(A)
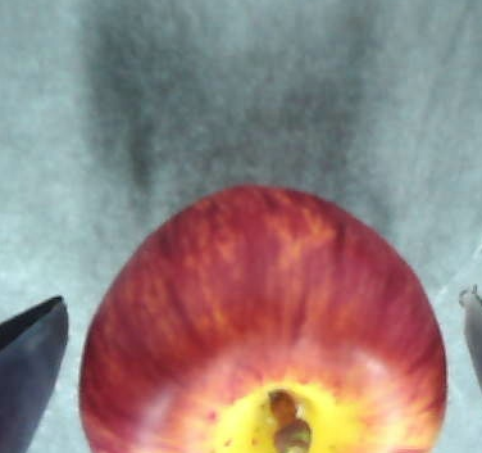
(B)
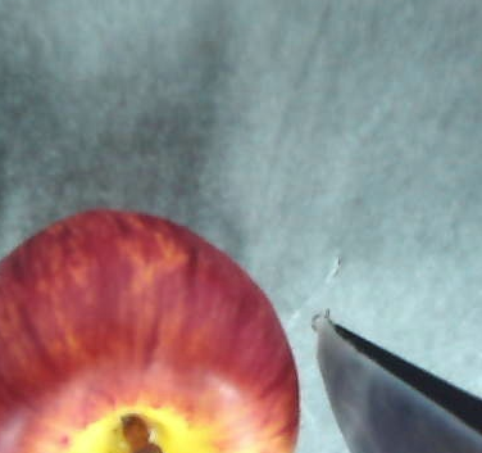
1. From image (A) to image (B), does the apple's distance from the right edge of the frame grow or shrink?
Grow.
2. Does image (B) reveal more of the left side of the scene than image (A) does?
No.
